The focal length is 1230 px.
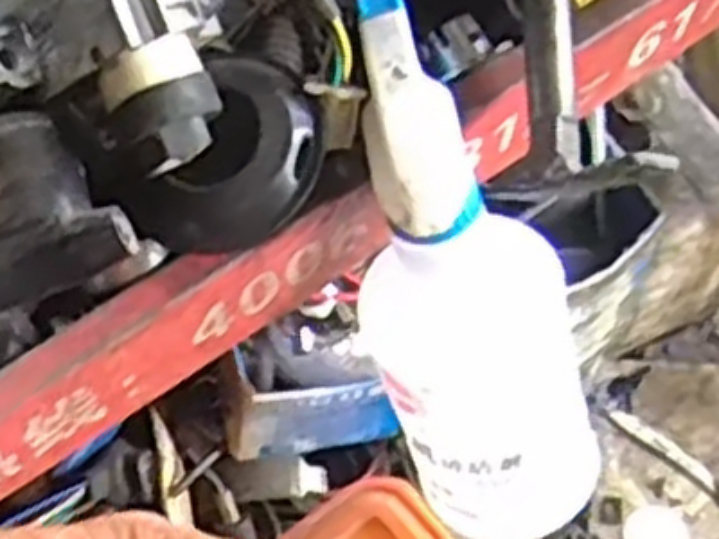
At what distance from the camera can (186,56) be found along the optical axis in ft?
1.194

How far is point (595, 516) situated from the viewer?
798 millimetres

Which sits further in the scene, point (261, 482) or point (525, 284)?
point (261, 482)

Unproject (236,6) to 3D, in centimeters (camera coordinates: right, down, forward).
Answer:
(-4.4, -9.3, 43.3)

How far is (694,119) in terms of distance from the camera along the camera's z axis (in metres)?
0.748

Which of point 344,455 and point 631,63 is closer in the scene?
point 631,63

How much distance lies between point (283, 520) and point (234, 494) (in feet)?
0.116

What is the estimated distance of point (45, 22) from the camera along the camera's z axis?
369mm

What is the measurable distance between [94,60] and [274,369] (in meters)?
0.317

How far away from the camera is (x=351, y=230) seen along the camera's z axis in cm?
43.3

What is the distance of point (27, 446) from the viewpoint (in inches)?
15.53

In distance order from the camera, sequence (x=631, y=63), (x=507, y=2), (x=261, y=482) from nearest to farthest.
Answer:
(x=507, y=2) → (x=631, y=63) → (x=261, y=482)

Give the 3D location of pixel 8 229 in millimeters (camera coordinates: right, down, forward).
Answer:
(-100, -12, 347)

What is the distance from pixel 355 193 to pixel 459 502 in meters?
0.144

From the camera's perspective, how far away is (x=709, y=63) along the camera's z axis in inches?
32.10

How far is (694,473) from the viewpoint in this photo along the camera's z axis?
2.682 ft

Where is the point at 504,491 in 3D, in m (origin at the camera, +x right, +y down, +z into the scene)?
(0.055, 0.084, 0.469)

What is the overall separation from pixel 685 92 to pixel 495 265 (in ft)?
1.288

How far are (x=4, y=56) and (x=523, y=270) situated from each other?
19.0cm

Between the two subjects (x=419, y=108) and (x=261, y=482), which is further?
(x=261, y=482)

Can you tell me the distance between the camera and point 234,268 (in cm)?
39.0

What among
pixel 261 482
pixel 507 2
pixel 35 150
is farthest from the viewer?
pixel 261 482
